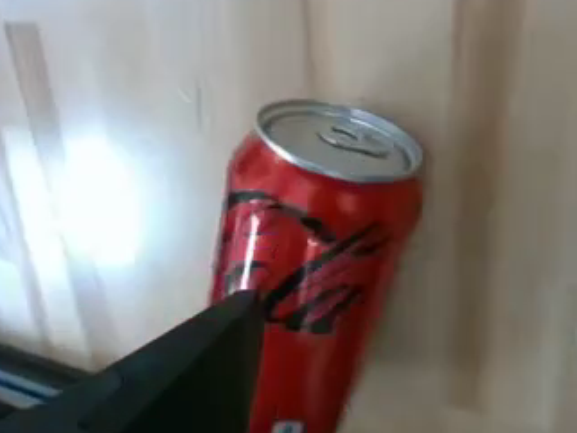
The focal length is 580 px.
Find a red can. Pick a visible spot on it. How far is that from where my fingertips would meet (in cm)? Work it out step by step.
Where the fingertips would meet: pixel (423, 317), depth ≈ 11.0 cm
Red can: pixel (311, 291), depth ≈ 16.3 cm
Forward = object depth - fingertip depth = 16.3 - 11.0 = 5.3 cm
Right of the fingertips ≈ -2.6 cm
Down from the fingertips ≈ 0.2 cm
Distance = sqrt(forward^2 + right^2 + down^2) = sqrt(5.3^2 + (-2.6)^2 + 0.2^2) = 5.9 cm
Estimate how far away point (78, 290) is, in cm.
32.2
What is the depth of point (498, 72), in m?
0.191
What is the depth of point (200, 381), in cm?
7.7
